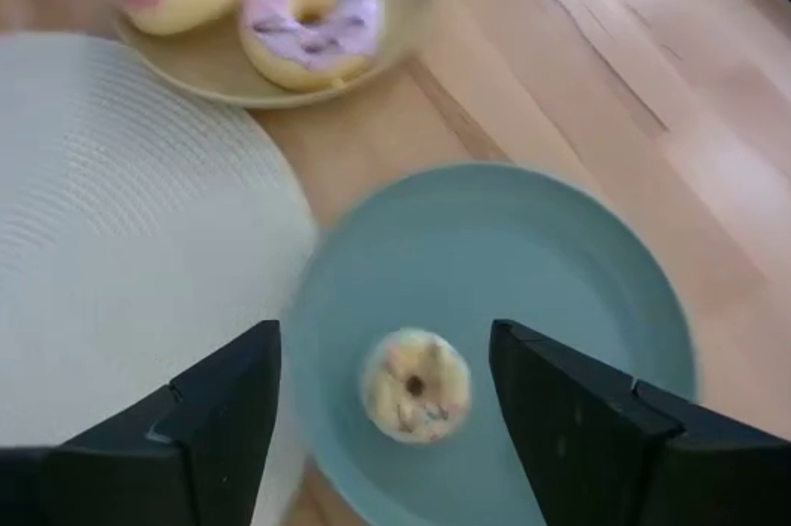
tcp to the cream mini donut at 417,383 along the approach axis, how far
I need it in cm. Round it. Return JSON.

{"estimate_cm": 8}

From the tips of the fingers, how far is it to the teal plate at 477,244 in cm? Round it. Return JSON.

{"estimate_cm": 15}

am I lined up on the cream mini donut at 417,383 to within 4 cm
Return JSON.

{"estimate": false}

